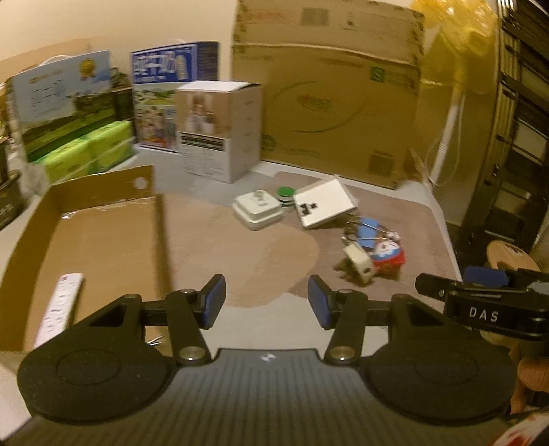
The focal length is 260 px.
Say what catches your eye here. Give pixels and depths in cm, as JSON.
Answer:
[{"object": "brown mat", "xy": [261, 254], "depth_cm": 34.0}, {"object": "open cardboard tray", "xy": [158, 220], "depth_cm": 38.4}, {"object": "white product box", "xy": [220, 130], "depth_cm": 43.6}, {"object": "white plug adapter", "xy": [358, 264], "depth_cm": 28.3}, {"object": "green-capped tin", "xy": [285, 196], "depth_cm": 41.2}, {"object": "white square charger", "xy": [258, 209], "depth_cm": 37.7}]

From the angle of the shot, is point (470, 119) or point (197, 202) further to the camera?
point (470, 119)

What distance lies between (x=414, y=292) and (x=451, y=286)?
0.556 ft

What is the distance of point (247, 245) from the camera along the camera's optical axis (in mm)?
354

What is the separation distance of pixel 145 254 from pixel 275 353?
0.310m

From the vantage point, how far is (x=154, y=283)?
0.283 m

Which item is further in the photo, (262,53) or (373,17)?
(262,53)

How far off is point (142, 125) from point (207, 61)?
256 mm

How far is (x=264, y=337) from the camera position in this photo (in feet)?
0.792

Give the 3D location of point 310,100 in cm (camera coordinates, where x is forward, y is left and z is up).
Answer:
(47.3, -8.5, 23.4)

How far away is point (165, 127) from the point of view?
22.68 inches

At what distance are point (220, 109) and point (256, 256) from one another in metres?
0.260

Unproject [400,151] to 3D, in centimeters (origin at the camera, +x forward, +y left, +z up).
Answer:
(46.2, -27.0, 13.5)

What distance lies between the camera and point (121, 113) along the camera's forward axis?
1.926 feet

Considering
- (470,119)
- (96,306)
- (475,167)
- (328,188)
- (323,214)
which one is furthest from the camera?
(475,167)

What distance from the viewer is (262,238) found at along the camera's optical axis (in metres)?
0.367

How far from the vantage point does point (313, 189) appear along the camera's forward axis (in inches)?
17.36

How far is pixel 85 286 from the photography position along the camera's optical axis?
259 millimetres
